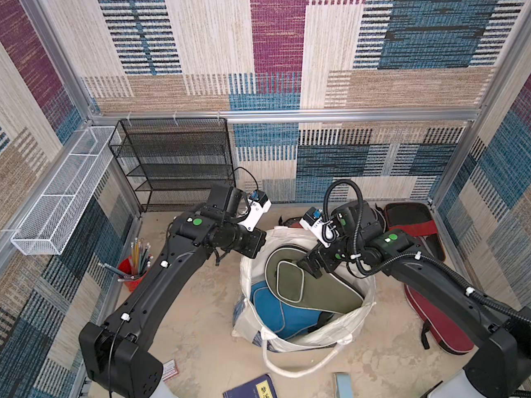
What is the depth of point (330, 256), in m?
0.714
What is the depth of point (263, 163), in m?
1.125
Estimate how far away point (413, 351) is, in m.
0.871
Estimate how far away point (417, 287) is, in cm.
53.9
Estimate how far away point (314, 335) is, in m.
0.724
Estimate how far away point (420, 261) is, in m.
0.535
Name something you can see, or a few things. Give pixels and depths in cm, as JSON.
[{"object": "black wire mesh shelf", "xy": [155, 150], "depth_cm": 107.5}]
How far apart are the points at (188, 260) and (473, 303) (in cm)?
44.7
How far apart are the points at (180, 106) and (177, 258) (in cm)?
62.7
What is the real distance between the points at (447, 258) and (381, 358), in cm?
44.6
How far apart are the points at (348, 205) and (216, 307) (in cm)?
53.2
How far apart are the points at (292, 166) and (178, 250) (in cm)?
71.9
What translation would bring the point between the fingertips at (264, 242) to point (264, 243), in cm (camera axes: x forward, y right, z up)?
-1.2, -0.1, -0.1
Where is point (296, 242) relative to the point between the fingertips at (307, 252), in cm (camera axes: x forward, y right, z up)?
3.9, -2.6, 2.6
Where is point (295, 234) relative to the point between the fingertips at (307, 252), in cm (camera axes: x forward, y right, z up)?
0.2, -3.3, 4.8
